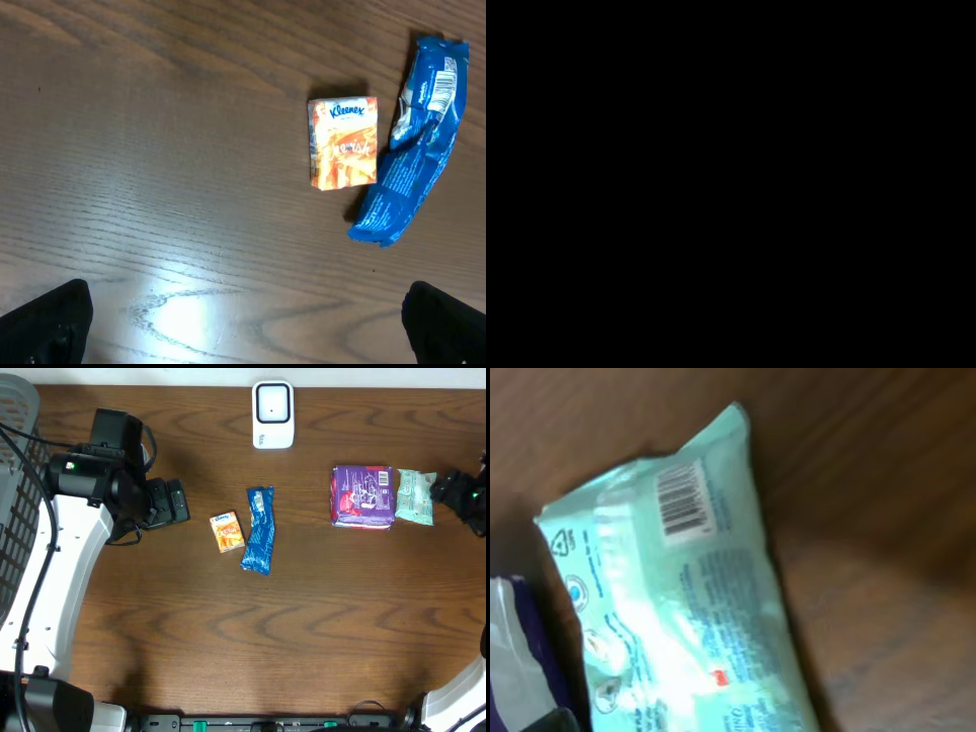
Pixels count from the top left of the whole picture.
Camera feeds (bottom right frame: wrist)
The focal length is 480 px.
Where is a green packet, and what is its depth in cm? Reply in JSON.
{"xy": [698, 642], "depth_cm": 14.4}
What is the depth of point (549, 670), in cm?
17.9
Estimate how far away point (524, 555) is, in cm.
19.8
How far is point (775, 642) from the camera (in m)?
0.148
